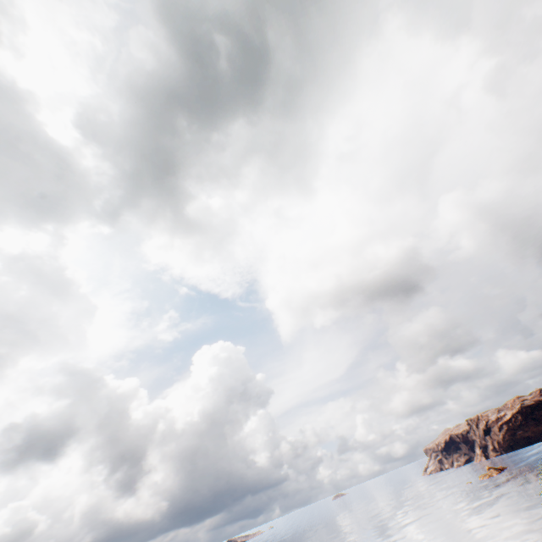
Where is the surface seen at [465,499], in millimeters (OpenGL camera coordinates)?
(47872, -56216, -66750)

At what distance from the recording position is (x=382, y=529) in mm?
70812

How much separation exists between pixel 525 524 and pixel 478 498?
101 ft

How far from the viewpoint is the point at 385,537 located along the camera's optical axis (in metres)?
62.4

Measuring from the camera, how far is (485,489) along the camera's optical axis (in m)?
68.3

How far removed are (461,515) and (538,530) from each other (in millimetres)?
25210

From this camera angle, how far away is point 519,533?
122 feet

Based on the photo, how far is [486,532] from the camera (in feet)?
138

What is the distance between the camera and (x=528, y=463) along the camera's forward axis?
76.2 meters

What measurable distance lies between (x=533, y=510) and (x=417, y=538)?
2154 cm

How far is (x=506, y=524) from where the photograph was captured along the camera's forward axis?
1651 inches

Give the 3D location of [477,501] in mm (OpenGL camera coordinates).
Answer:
(46013, -51493, -60469)

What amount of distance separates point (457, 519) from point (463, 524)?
17.4 ft

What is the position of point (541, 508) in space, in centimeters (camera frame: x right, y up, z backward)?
(4240, -3723, -4247)

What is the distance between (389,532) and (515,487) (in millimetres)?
30168

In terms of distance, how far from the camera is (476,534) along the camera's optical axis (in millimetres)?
42750

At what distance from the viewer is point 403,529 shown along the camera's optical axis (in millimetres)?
62469
